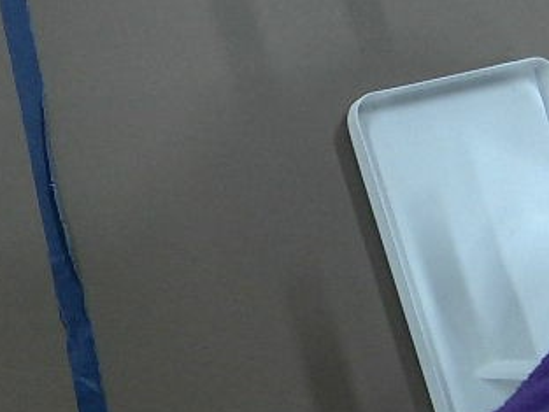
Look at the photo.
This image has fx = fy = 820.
In the comparison between point 525,79 and point 239,120, the closer to the camera is point 239,120.
Point 449,35 sits 364 millimetres from the camera.
The range from the camera to point 269,118 is 325 millimetres.
The distance between the lens and point 493,321 is 346 millimetres.
From the look of it, point 295,213 is 323 millimetres from the camera.
